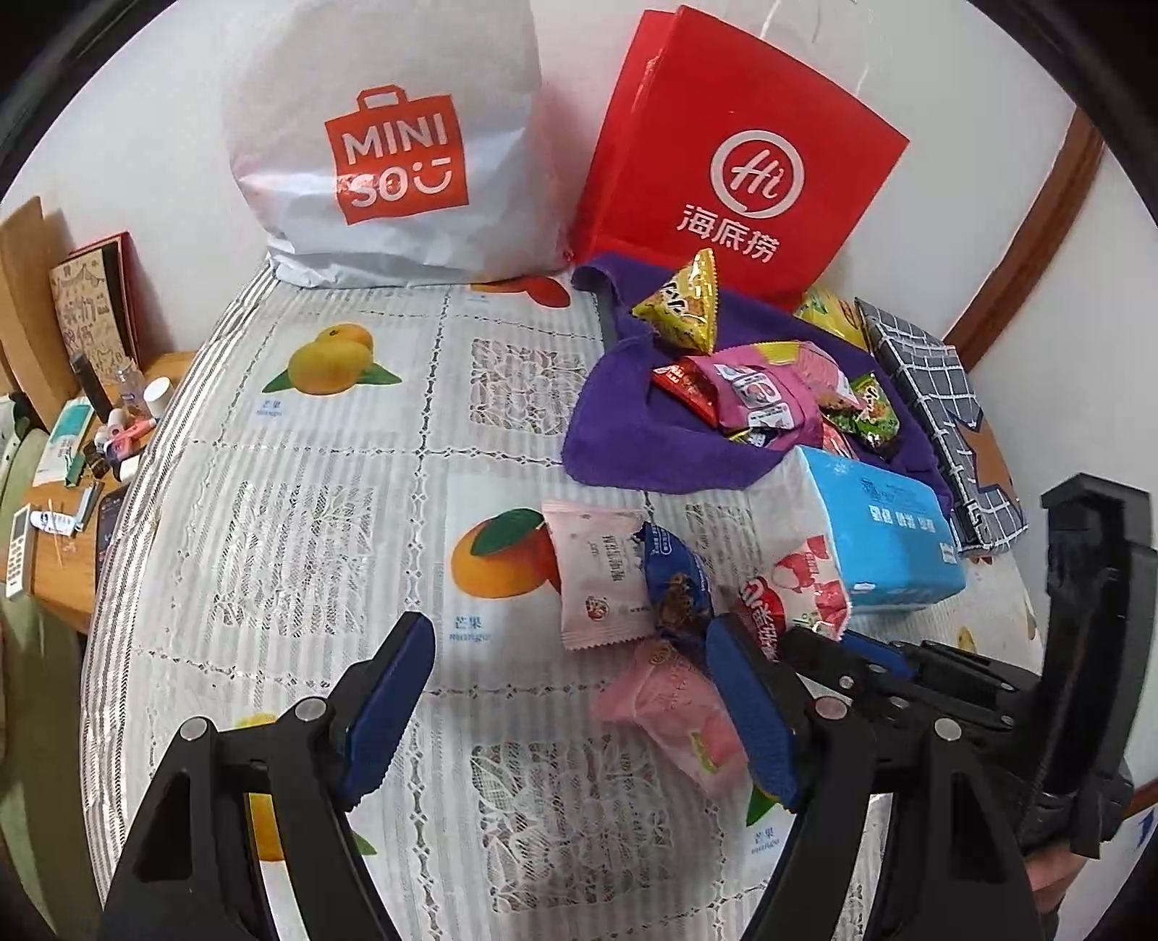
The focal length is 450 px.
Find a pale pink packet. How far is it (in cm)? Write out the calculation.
Pixel: (597, 547)
Edges: (560, 575), (640, 562)
Size in pixels = √((640 - 560)² + (575 - 562)²) = 81 px
Actual size ≈ 3.6 cm
Distance from the camera = focal length × actual size / size in pixels = 450 × 3.6 / 81 = 20.0 cm
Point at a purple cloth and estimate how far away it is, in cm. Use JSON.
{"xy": [629, 436], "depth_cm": 22.6}
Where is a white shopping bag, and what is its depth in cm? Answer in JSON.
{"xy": [388, 142], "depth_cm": 19.4}
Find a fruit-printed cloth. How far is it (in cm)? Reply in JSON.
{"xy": [299, 514], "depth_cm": 18.5}
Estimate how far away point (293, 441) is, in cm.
20.5
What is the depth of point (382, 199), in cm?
22.5
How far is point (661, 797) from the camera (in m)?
0.159
